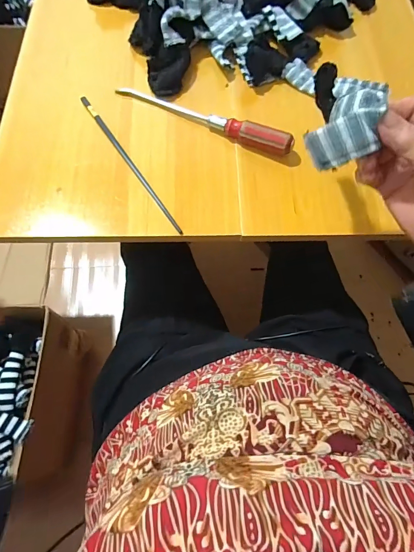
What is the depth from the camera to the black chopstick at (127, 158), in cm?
41.3
